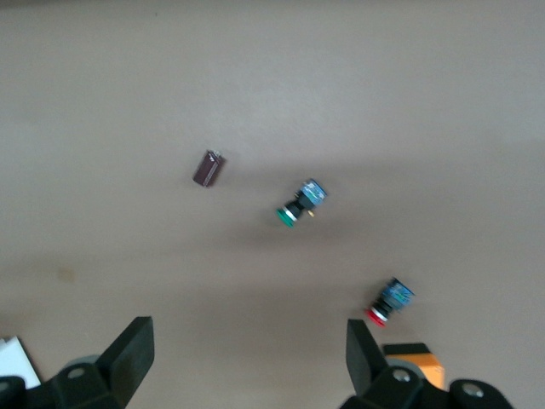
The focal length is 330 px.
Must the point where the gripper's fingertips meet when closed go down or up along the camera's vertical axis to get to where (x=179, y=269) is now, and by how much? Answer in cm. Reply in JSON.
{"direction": "down", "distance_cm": 4.8}

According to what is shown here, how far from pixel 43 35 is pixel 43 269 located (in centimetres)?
37.7

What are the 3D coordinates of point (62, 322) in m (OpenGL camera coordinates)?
(-0.378, -0.208, -0.582)

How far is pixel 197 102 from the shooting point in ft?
1.64

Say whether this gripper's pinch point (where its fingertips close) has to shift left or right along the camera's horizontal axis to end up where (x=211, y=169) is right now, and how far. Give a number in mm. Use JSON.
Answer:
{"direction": "left", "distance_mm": 84}

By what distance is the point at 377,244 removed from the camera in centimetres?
53.7

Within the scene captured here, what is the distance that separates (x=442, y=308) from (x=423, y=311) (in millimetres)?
32

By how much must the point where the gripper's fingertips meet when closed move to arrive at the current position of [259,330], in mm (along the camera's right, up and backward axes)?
(-16, -157, -410)

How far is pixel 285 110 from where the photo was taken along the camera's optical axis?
0.50m

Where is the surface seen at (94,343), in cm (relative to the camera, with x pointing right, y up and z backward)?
(-32.6, -24.9, -58.9)

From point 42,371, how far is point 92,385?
67.4 cm

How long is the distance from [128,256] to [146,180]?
13.6 cm

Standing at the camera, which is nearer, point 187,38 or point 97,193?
point 187,38

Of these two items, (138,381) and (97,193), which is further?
(97,193)

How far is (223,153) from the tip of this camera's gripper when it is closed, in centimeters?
38.4

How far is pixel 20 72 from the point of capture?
499 millimetres

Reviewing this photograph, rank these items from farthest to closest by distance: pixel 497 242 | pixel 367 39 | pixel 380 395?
pixel 497 242 > pixel 367 39 > pixel 380 395

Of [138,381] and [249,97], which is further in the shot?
[249,97]

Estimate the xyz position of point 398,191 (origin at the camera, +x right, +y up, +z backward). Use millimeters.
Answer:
(196, 23, -519)

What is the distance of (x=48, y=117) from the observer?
51.1 cm

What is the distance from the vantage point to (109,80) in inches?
19.60

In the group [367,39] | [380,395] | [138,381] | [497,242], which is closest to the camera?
[380,395]

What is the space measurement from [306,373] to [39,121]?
613mm

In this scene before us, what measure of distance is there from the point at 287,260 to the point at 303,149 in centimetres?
18.2

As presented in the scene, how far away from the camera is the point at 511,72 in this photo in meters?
0.48

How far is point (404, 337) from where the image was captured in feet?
1.87

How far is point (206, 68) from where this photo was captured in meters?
0.49
